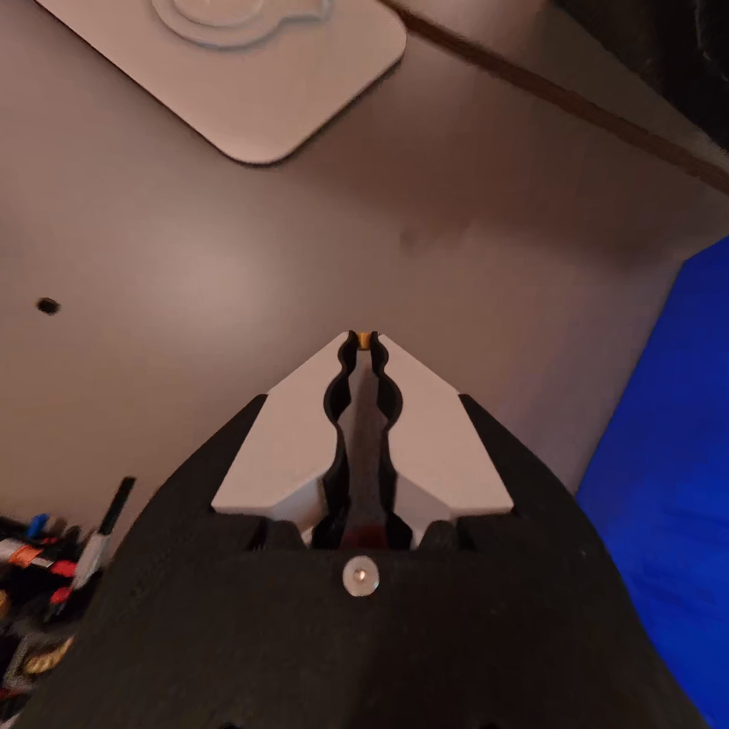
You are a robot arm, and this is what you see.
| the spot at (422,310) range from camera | 18.4 cm |
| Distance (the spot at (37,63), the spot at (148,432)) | 24.7 cm |
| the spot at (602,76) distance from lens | 23.5 cm |
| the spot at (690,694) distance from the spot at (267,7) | 38.6 cm |
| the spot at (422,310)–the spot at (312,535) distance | 13.6 cm |
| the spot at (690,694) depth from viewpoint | 8.1 cm |
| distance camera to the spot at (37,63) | 19.3 cm |
